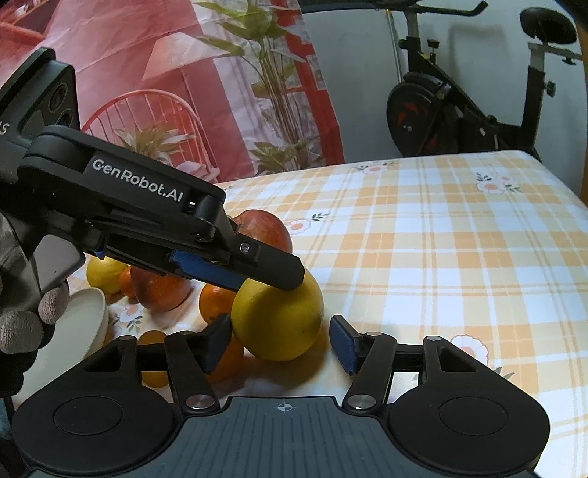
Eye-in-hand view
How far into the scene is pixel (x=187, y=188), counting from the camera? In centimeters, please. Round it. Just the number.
9
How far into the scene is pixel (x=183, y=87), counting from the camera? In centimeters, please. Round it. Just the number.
66
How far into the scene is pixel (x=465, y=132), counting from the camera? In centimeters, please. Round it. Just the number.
84
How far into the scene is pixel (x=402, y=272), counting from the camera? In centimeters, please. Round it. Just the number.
20
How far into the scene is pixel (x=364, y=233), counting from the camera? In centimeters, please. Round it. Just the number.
25
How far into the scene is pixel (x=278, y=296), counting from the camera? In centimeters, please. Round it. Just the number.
13
